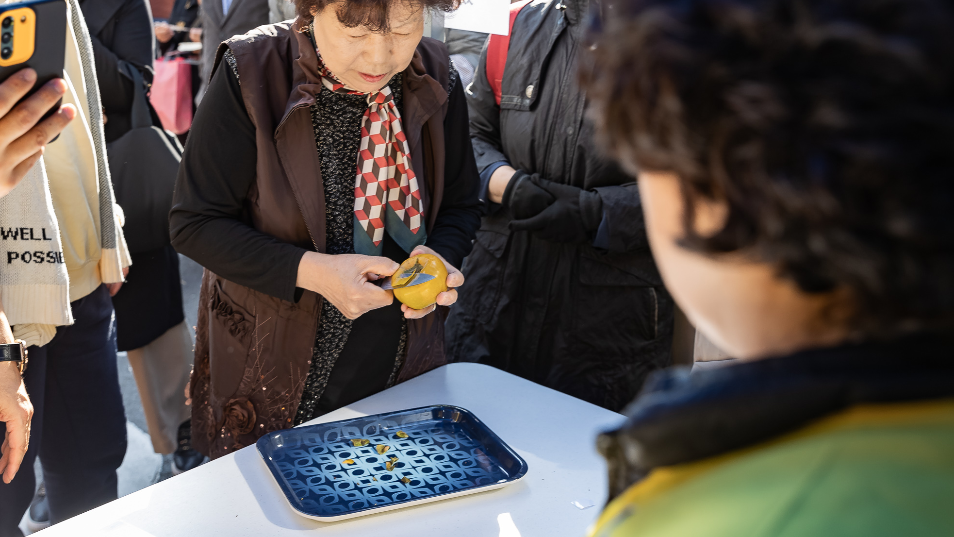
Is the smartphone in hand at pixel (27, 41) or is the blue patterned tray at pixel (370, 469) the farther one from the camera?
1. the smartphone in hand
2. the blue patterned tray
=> 2
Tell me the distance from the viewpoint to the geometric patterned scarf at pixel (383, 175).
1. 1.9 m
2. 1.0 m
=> 1
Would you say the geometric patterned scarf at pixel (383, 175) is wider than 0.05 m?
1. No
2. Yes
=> 2
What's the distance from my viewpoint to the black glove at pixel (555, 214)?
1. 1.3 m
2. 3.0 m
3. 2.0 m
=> 3
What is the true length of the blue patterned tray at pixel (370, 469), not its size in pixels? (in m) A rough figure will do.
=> 0.4 m.
